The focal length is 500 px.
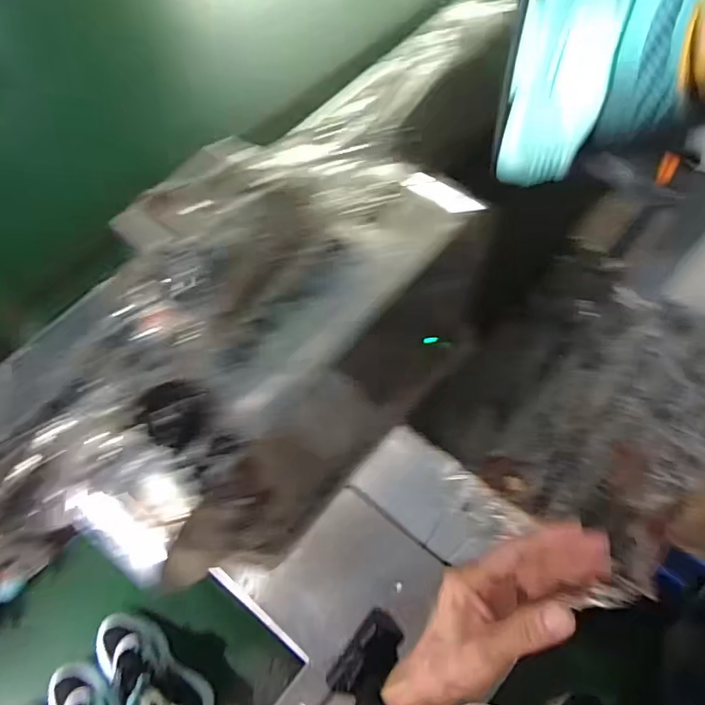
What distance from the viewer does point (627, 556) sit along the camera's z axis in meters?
0.390

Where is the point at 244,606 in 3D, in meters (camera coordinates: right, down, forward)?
(-0.166, 0.394, 0.753)

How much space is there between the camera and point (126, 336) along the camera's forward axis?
0.797 feet

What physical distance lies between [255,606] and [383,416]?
1.707ft

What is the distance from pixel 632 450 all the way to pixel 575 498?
0.073 meters

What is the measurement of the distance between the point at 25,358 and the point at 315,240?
14.7 centimetres

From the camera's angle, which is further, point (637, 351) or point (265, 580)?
point (265, 580)

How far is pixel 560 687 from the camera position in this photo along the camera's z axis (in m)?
1.379

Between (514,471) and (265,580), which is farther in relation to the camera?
(265,580)

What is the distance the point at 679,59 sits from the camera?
0.164 metres

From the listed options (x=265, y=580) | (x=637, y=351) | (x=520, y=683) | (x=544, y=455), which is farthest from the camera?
(x=520, y=683)

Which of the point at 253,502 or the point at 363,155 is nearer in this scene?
the point at 253,502

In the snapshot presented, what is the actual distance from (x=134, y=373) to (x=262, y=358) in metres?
0.058

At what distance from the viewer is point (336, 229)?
10.64 inches

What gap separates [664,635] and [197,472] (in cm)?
153.6

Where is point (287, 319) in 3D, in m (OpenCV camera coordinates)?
(-0.031, -0.015, 0.249)

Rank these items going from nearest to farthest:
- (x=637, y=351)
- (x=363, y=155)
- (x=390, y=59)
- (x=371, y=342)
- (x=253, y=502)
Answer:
(x=253, y=502), (x=363, y=155), (x=390, y=59), (x=371, y=342), (x=637, y=351)

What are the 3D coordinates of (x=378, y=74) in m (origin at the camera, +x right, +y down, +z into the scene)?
(0.018, -0.174, 0.333)

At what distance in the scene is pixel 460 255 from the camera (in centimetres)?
41.6

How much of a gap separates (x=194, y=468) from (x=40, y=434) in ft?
0.235

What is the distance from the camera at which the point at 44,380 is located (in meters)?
0.234

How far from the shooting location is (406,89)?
321 mm

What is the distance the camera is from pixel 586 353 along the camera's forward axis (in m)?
0.489
